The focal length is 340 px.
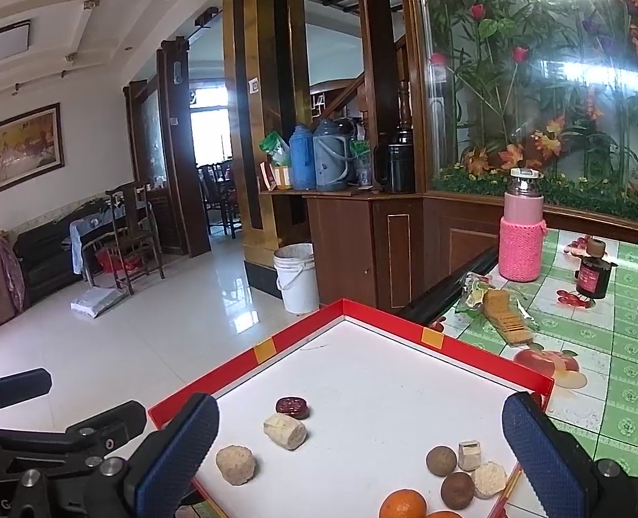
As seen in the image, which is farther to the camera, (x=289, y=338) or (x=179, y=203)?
(x=179, y=203)

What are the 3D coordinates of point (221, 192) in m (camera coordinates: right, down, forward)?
(-1.252, -0.864, 4.189)

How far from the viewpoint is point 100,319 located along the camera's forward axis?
93.02 inches

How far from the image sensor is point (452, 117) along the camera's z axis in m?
1.344

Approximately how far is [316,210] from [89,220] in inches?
102.74

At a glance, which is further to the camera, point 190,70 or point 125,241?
point 190,70

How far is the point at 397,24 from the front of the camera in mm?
1540

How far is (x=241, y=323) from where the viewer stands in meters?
2.051

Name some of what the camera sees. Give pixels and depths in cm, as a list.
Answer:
- cracker packet (477, 292): 38.7 cm
- red-rimmed white tray (484, 355): 28.4 cm
- small dark jar (593, 275): 39.6 cm
- pink-sleeved flask (521, 229): 45.9 cm

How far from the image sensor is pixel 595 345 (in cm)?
30.0

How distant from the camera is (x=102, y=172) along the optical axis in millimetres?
4011

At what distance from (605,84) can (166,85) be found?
12.059 feet

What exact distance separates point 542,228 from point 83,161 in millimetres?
5131

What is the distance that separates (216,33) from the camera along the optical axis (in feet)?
9.622

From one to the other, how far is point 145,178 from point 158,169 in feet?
1.536

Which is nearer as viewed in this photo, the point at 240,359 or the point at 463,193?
the point at 240,359

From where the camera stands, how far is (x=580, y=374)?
26.3cm

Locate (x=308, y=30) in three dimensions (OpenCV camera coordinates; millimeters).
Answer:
(-236, -3125, 3856)
